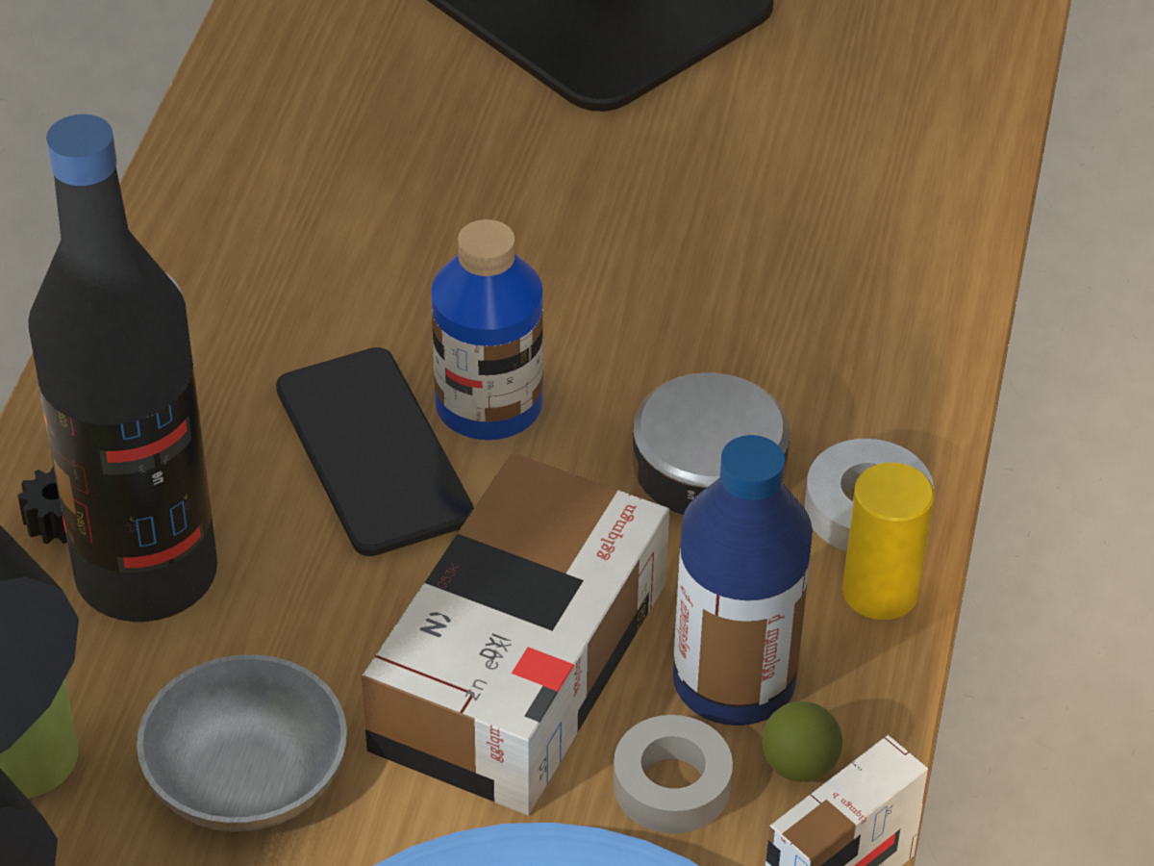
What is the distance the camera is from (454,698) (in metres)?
1.369

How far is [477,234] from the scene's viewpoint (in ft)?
4.930

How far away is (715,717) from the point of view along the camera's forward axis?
143.5 cm

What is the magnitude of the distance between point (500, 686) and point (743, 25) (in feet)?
1.955

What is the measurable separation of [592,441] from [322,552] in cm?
16.7

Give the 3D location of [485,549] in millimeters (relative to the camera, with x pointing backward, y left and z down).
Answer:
(-1434, 46, 59)

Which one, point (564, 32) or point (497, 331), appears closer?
point (497, 331)

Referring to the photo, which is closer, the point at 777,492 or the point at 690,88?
the point at 777,492

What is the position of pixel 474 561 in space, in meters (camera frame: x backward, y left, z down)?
(-1.428, 0.052, 0.065)

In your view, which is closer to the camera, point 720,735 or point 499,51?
point 720,735

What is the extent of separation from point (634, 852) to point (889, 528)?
0.702 feet

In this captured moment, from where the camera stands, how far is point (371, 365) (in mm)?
1598

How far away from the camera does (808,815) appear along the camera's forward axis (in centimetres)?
131.1

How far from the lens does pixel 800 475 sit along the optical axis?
5.101ft

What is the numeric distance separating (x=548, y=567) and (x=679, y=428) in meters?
0.143

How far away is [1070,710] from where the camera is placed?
8.501ft

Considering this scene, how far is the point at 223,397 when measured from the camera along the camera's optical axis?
5.218ft
